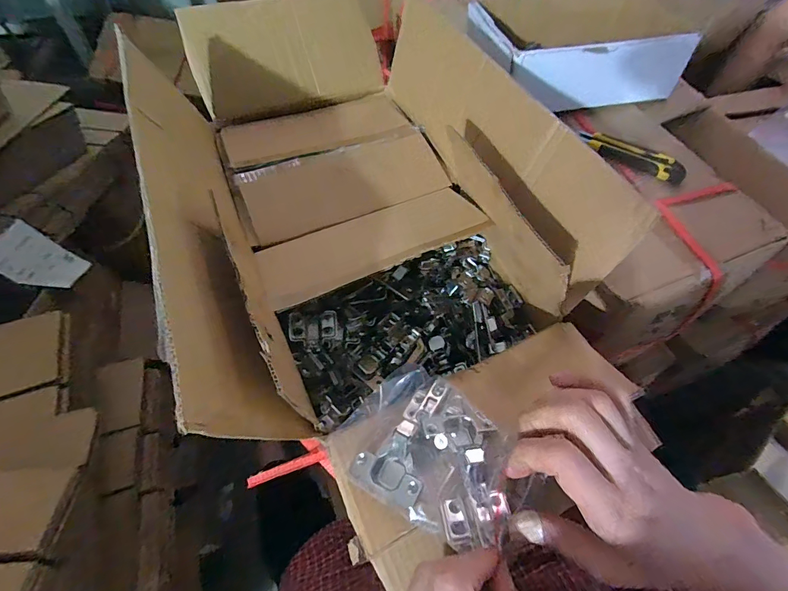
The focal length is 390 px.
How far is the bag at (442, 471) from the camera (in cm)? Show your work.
Edge pixels: (364, 400), (505, 534)
Actual size ≈ 15.4 cm
Size in pixels = √((505 − 364)² + (534 − 400)²) = 195 px
Distance = focal length × actual size ÷ size in pixels = 390 × 15.4 ÷ 195 = 30.8 cm
